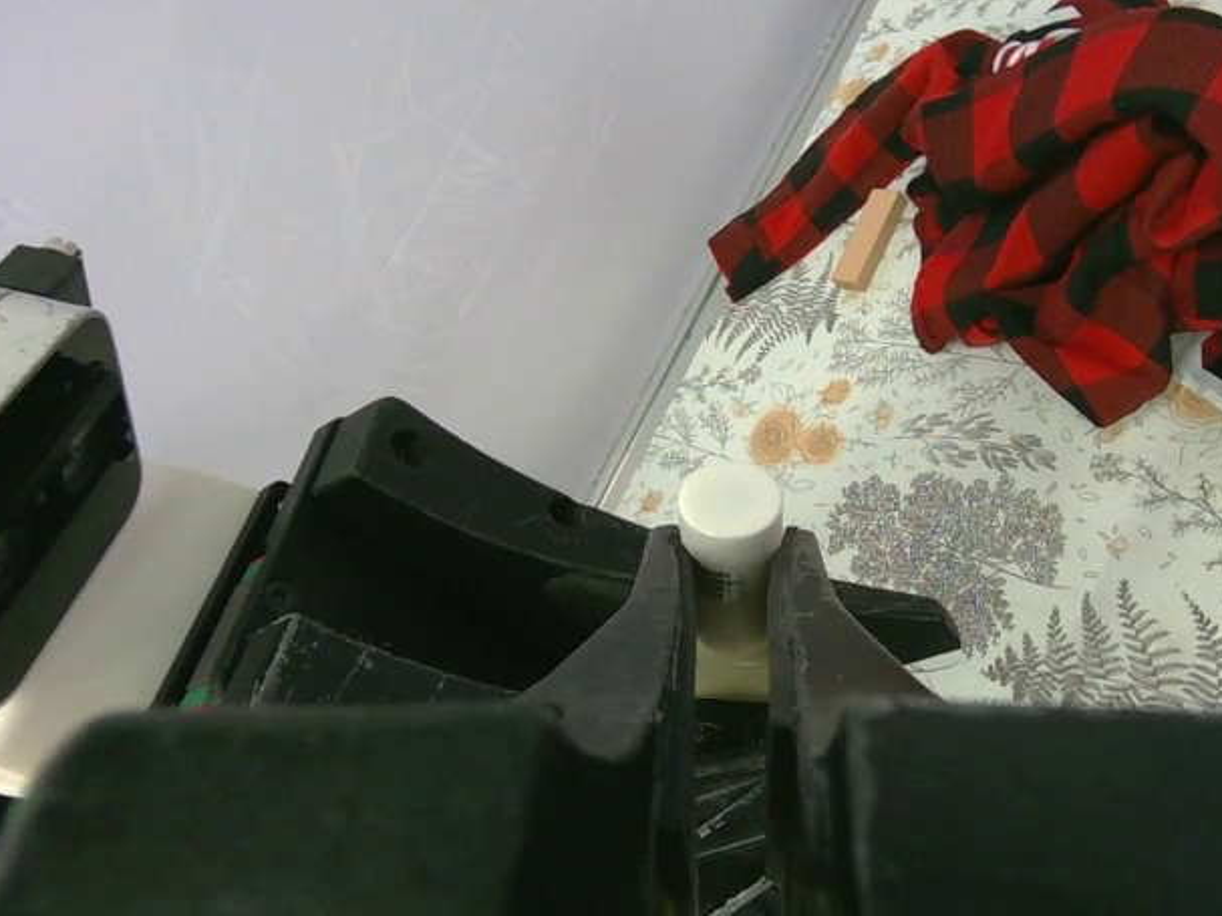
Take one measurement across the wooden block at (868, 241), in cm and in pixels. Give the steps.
Physical size ≈ 7.7 cm
Edges: (848, 288), (890, 192)
Apparent size = sqrt((890 - 848)^2 + (288 - 192)^2) = 105 px
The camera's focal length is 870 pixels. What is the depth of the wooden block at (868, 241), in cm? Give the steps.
Distance = focal length * physical size / apparent size = 870 * 7.7 / 105 = 63.8 cm
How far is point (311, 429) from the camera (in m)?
0.620
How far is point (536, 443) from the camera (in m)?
0.750
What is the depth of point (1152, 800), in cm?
3.2
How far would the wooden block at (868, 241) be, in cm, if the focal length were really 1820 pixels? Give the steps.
Distance = focal length * physical size / apparent size = 1820 * 7.7 / 105 = 133.5 cm
